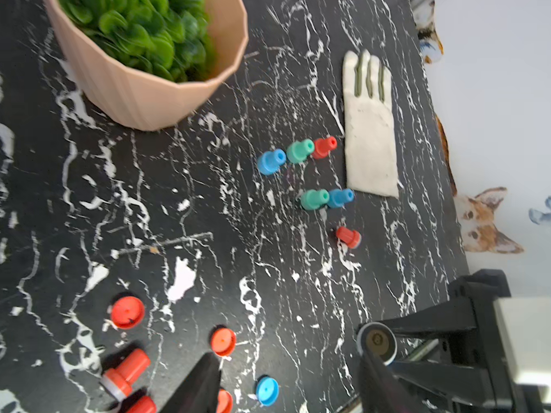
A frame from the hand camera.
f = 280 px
**Question:** If the gripper pulled the white glove at [370, 142] sideways toward itself, which way would the white glove at [370, 142] slide, right or left, from the camera's view? Format: JSON
**Answer:** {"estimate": "left"}

**Question:** In normalised coordinates running from -1 at the left edge to +1 at the right edge, is the beige pot at [142, 101]'s horizontal coordinate negative or positive? Format: JSON
**Answer:** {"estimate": "negative"}

